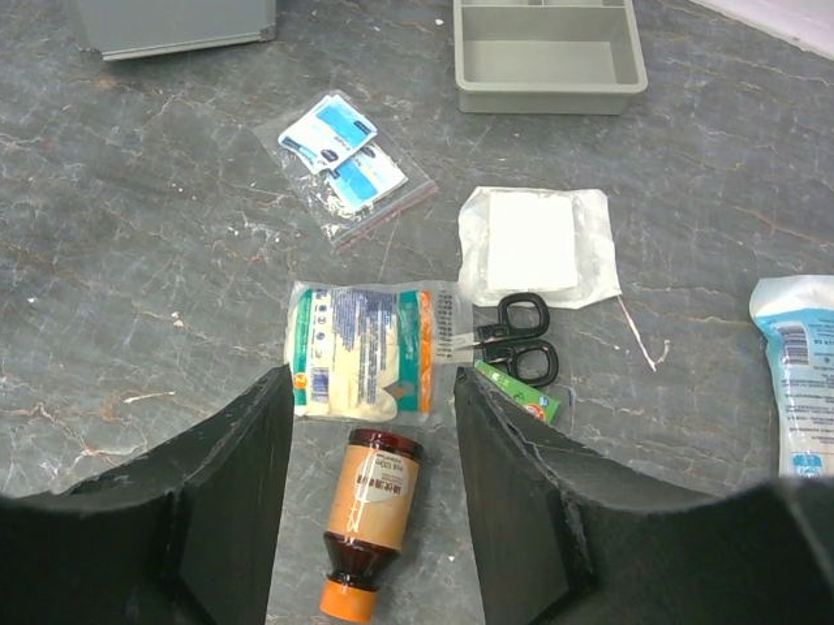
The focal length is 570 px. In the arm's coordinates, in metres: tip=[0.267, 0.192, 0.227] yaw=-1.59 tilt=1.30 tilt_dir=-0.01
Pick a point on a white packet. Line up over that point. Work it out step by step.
White packet: pixel (817, 315)
Where the gripper would land: (382, 471)
Gap right in the picture ~ 0.282 m
Gap up in the picture ~ 0.100 m
Picture right, in the arm's axes = (cos(yaw), sin(yaw)) = (cos(-1.59), sin(-1.59)) = (-0.019, -1.000)
Picture up, in the arm's axes = (-sin(yaw), cos(yaw)) = (1.000, -0.019)
Move = gap right * picture right + gap up * picture up = 0.282 * (-0.019, -1.000) + 0.100 * (1.000, -0.019) = (0.095, -0.284) m
Goal = tip + move = (0.267, 0.192) + (0.095, -0.284) = (0.362, -0.092) m
Distance to move = sqrt(0.095**2 + (-0.284)**2) = 0.299 m
Lined up to begin with (within 0.02 m)? 0.299 >= 0.02, so no
